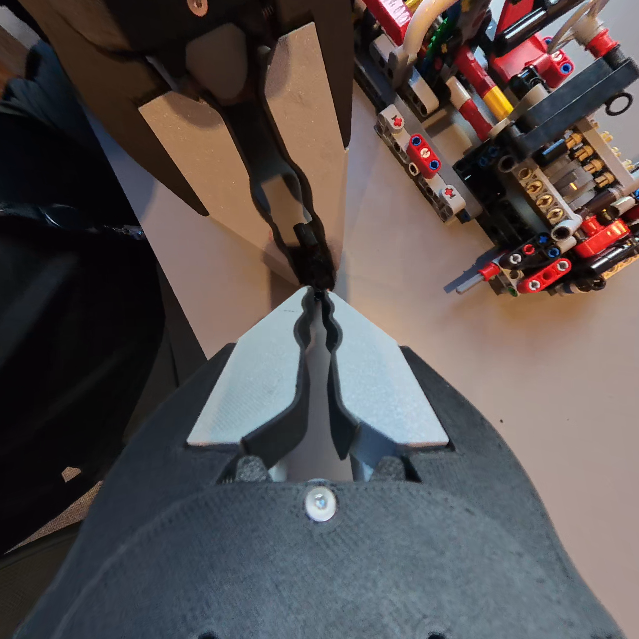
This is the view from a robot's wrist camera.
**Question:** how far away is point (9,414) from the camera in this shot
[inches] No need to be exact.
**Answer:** 7

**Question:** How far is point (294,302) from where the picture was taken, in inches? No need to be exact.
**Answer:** 5

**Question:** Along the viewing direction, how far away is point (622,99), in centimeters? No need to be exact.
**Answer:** 16

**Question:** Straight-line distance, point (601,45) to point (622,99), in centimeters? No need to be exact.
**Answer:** 8

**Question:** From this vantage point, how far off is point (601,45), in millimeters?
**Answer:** 108

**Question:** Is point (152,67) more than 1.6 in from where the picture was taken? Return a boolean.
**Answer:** true

